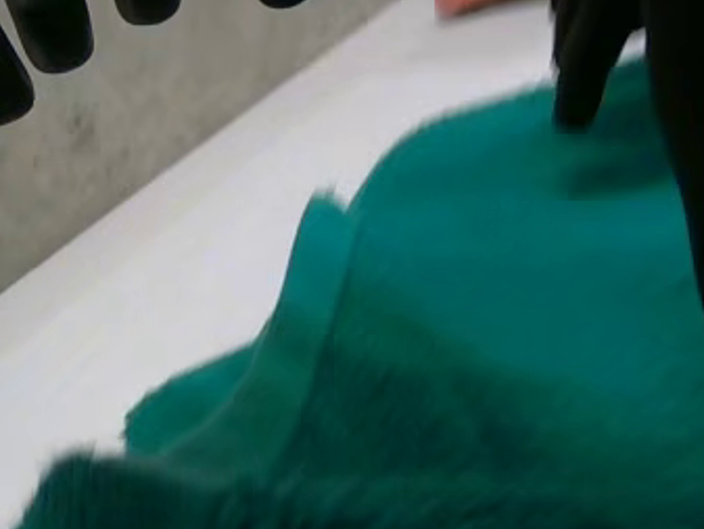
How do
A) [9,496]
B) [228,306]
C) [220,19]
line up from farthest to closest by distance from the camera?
[220,19]
[228,306]
[9,496]

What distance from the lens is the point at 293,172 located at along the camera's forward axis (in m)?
0.536

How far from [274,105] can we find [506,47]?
21.7cm

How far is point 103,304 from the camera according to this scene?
46.4 cm

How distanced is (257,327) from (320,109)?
0.991 feet

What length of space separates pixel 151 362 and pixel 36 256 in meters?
0.330

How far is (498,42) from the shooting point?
63.6cm

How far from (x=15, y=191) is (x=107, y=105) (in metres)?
0.110

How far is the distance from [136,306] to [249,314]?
3.17 inches

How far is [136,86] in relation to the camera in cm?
71.6

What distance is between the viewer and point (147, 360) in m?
0.386

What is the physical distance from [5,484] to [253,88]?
531 millimetres

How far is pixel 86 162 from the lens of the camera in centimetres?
69.0

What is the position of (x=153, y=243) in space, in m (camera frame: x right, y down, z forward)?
(-0.128, -0.013, 0.522)

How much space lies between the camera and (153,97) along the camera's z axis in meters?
0.727

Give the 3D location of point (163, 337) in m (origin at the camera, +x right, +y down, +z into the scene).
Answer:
(-0.093, 0.036, 0.400)

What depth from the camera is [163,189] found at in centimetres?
66.5

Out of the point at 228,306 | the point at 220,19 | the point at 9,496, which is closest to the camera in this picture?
the point at 9,496

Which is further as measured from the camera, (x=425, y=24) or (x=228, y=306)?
(x=425, y=24)

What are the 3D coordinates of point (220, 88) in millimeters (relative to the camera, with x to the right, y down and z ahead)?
(-124, -163, 769)

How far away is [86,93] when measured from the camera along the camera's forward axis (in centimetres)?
68.8

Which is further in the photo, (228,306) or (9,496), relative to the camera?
(228,306)
